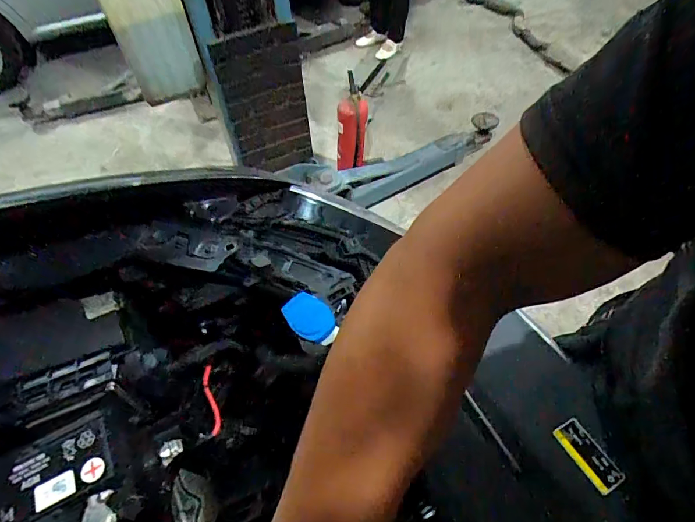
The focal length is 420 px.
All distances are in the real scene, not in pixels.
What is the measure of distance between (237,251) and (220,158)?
79.91 inches

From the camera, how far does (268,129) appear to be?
1.547 metres

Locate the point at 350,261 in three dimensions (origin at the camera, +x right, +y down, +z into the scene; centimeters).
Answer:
(0.5, 0.0, 67.6)

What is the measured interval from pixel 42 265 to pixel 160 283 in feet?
0.518

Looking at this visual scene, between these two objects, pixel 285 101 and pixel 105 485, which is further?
pixel 285 101

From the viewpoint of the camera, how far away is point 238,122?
1.517m

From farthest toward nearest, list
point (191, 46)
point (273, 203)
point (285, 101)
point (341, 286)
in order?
1. point (285, 101)
2. point (191, 46)
3. point (273, 203)
4. point (341, 286)

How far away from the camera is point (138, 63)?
1.233 m

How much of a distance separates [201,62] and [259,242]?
2.639ft

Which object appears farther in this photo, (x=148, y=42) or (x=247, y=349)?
(x=148, y=42)

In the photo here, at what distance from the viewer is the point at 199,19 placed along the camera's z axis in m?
1.139

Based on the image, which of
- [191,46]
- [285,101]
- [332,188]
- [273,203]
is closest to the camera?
[273,203]

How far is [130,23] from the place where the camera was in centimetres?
109.7

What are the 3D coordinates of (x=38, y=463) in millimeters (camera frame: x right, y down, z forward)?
(-351, 230, 478)

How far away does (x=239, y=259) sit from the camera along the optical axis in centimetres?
65.4

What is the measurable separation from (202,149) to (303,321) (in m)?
2.227

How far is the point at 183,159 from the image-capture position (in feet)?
8.693

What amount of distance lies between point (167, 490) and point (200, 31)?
1170 millimetres

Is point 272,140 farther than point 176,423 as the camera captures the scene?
Yes

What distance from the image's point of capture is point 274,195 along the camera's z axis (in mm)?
723

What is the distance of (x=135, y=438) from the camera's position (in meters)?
0.628

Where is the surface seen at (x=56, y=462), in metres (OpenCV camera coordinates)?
(-0.332, 0.230, 0.479)

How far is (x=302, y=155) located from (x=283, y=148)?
8.1 centimetres
